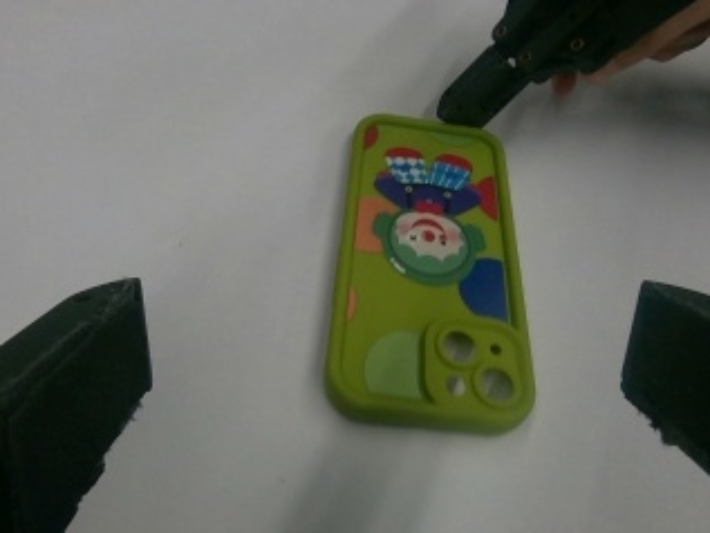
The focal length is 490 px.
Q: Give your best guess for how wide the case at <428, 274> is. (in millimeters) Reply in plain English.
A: It's about 73mm across.
